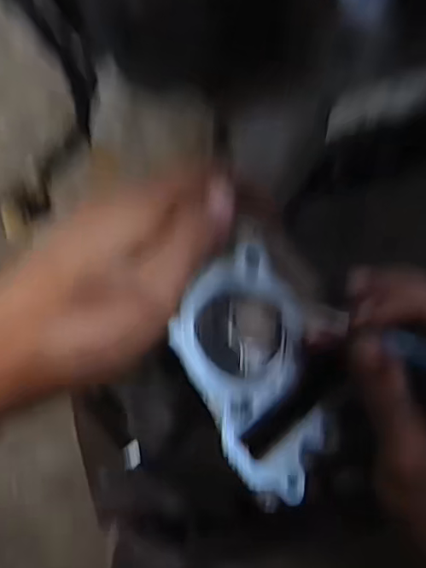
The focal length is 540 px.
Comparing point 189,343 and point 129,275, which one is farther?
point 189,343

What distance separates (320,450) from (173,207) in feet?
0.43

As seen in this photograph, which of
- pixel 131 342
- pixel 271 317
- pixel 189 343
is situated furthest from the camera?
pixel 271 317

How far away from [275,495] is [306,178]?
0.20 m

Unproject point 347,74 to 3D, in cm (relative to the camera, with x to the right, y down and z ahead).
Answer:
(7.6, -11.2, 32.0)

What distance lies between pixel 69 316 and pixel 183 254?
5.1 cm

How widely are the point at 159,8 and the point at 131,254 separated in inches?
5.70

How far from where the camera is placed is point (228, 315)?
257 mm

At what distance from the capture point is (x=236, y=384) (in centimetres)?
23.8

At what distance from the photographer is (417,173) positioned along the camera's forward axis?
340mm

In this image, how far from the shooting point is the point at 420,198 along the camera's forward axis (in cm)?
34.1

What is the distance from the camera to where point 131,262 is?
0.695 feet

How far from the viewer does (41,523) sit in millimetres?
635

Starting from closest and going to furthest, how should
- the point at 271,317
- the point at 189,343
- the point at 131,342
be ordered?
the point at 131,342, the point at 189,343, the point at 271,317

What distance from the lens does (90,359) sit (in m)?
0.20

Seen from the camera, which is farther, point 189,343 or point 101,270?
point 189,343

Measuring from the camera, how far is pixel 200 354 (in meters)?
0.24

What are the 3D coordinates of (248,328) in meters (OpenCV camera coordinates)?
(0.018, 0.023, 0.259)

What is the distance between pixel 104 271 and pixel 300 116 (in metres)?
0.17

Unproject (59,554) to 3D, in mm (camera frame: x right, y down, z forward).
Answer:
(-187, 331, 619)

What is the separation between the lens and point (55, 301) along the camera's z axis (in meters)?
0.20

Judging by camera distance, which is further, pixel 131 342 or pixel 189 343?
pixel 189 343

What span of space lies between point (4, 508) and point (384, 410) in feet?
1.91
